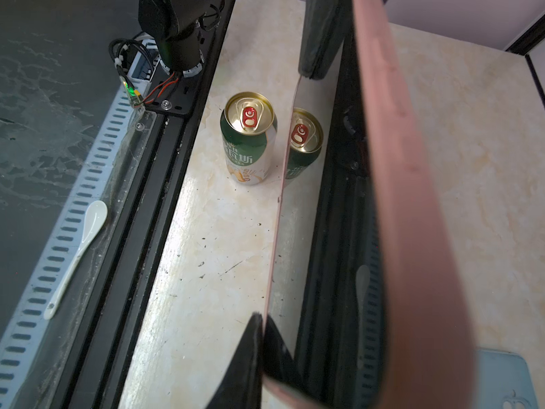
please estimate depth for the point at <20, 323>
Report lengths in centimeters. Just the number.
26.3
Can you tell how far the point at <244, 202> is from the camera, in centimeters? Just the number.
33.5
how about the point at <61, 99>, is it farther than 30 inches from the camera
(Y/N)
N.
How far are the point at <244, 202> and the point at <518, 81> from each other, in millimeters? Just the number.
676
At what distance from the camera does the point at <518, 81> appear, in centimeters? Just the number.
49.0
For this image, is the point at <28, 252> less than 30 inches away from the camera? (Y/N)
Y.
